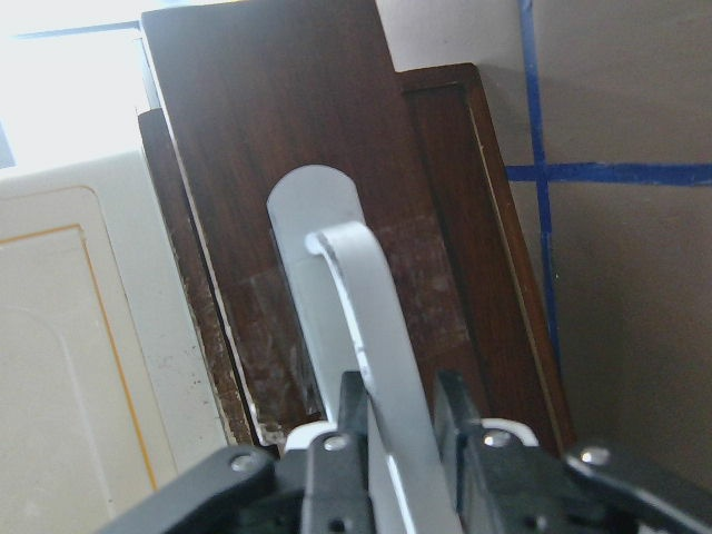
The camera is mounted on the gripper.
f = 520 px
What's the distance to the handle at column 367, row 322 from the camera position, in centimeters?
13.2
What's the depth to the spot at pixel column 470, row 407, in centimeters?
12.7
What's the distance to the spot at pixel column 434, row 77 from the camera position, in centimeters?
31.2
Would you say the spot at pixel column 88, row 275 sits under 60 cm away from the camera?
yes
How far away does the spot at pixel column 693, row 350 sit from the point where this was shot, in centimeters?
23.8
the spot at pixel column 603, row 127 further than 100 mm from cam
yes
